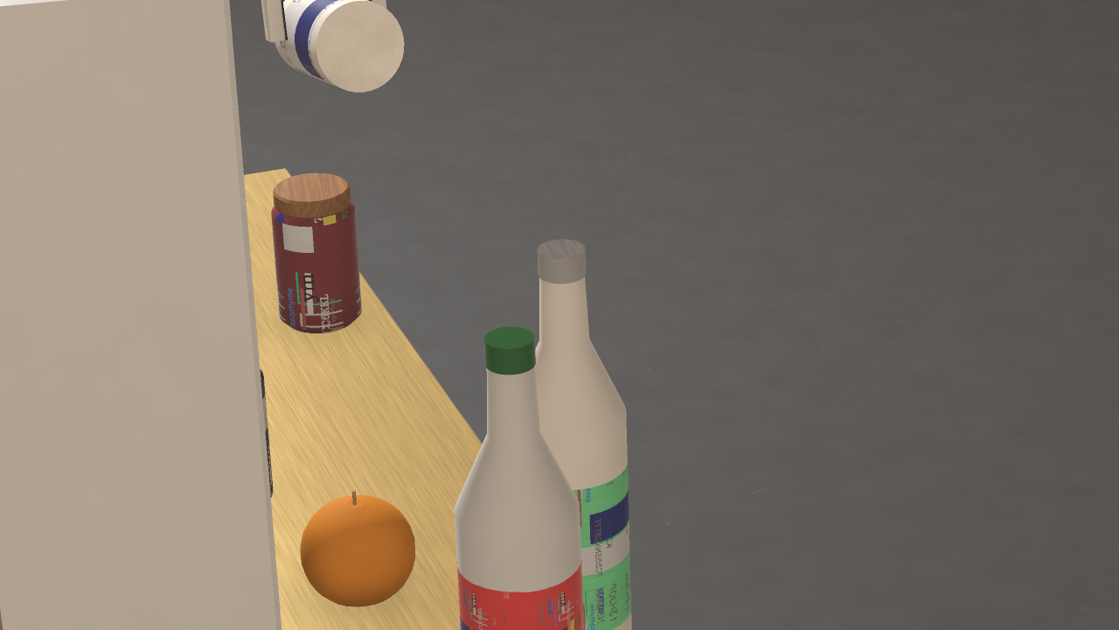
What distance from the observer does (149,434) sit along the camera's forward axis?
1882 mm

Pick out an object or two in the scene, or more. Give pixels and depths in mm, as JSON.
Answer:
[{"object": "bottle", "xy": [517, 509], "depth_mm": 1816}]

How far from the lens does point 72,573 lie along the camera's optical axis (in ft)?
6.276

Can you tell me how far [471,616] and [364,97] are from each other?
281.6cm

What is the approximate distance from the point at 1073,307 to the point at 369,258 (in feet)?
3.058

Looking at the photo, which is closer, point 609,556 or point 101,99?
point 101,99

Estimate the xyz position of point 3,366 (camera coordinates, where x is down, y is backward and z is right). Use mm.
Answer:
(31, -1845, -336)

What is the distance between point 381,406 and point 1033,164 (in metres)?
2.096

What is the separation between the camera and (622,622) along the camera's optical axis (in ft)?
6.580

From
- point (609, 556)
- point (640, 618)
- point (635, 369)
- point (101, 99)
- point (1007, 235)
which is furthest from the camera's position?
point (1007, 235)

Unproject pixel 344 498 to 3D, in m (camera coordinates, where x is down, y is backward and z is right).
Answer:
(0.126, -2.106, -0.148)

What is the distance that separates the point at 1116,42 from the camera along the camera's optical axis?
4721 millimetres

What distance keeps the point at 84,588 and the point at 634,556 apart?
148.7 centimetres

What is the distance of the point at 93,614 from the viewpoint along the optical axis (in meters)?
1.928

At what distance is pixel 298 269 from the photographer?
2477mm

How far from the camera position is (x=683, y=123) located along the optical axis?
14.696ft

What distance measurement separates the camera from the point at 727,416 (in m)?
3.645

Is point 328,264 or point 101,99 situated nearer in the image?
point 101,99
